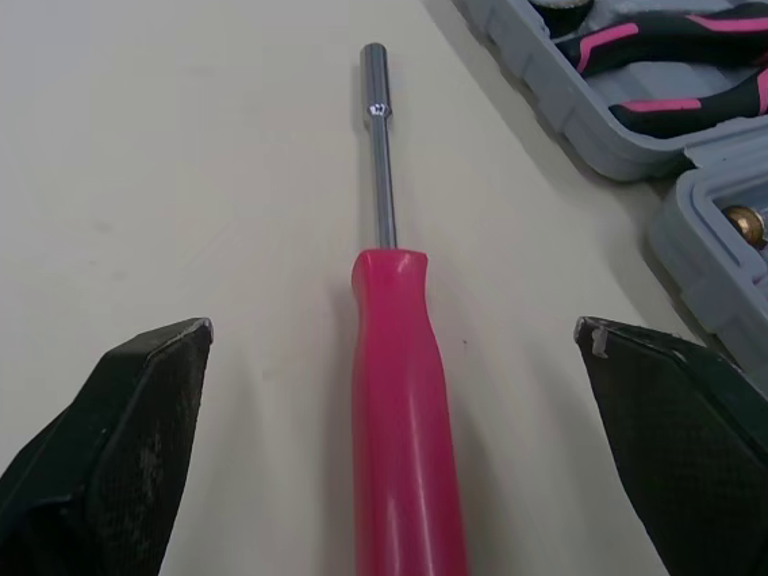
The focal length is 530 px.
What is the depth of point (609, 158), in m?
0.157
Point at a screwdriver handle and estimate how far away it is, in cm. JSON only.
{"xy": [410, 549], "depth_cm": 9.1}
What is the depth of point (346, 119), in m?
0.168
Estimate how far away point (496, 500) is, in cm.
11.8
